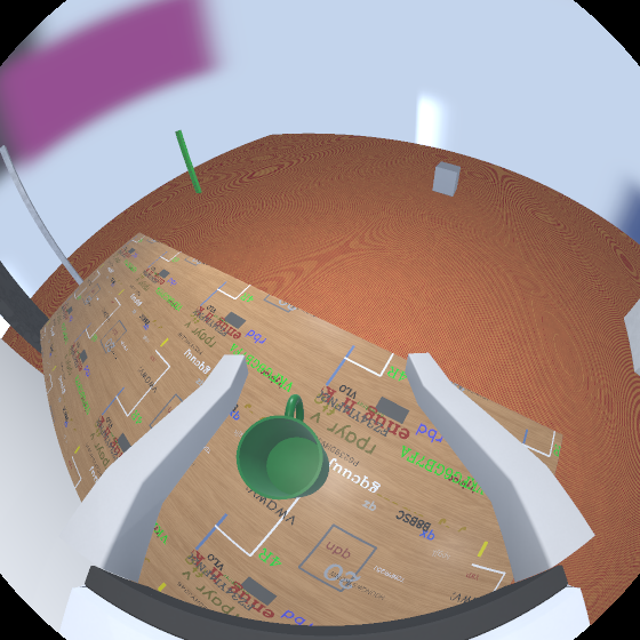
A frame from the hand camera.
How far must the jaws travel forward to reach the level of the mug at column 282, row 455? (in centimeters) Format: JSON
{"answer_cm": 9.9}

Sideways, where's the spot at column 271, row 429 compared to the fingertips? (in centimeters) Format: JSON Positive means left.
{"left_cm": 5.6}

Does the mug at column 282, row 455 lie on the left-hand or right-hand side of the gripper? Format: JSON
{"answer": "left"}

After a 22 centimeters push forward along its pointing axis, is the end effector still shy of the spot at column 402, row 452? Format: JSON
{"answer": false}

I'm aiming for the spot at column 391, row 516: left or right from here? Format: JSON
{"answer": "right"}

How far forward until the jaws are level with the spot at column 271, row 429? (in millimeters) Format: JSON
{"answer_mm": 92}

